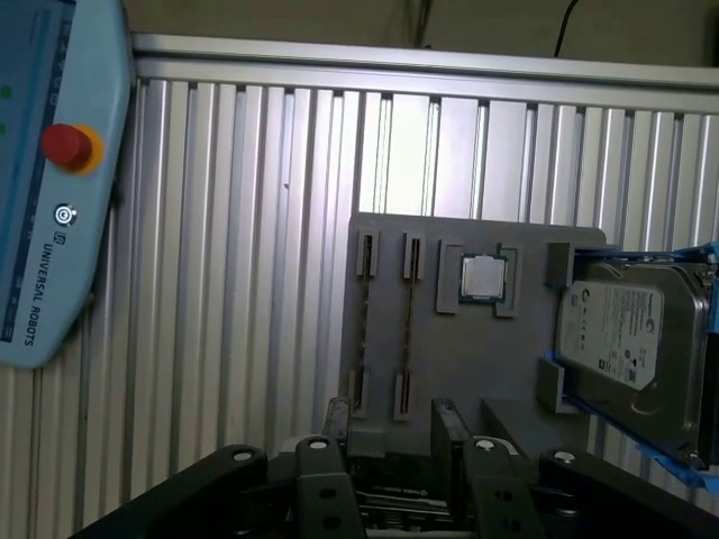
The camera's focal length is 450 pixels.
Give the depth of the spot at pixel <578, 276> relative to the camera.
a) 178 millimetres
b) 97 millimetres
c) 53 millimetres
d) 324 millimetres

d

What's the distance from my viewpoint to the spot at pixel <293, 212>?
a) 617 millimetres
b) 1049 millimetres
c) 363 millimetres
d) 1784 millimetres

c

What's the z-distance of the spot at pixel <62, 521> from the camera?
a) 177 millimetres
b) 375 millimetres

b

Could you figure out which of the spot at pixel <252, 329> and the spot at pixel <615, 332> is farther away?
a) the spot at pixel <252, 329>
b) the spot at pixel <615, 332>

a

